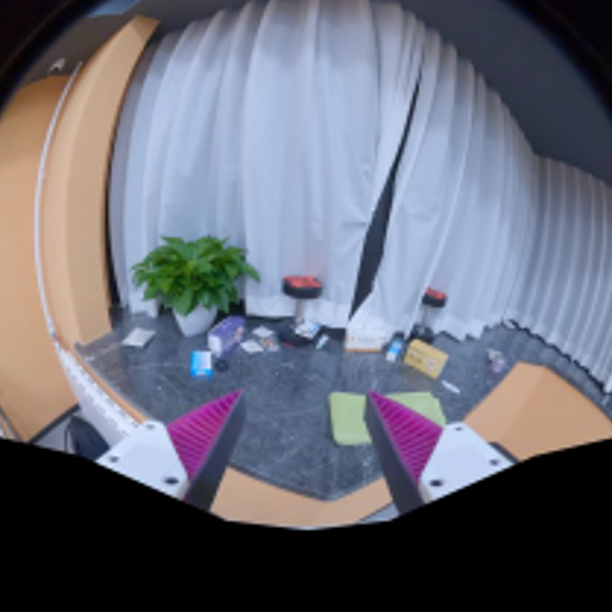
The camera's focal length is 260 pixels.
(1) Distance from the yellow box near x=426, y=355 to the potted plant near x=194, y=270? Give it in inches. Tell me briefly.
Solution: It comes to 36.5 inches.
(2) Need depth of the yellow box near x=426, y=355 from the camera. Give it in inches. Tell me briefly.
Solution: Around 37.7 inches.
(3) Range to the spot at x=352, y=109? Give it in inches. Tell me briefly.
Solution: It's 26.9 inches away.
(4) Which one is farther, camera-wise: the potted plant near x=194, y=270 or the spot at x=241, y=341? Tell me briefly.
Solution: Looks like the spot at x=241, y=341.
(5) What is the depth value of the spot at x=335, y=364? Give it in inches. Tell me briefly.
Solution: Looks like 38.5 inches.
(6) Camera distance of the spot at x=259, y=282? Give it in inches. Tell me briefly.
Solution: Looks like 40.9 inches.
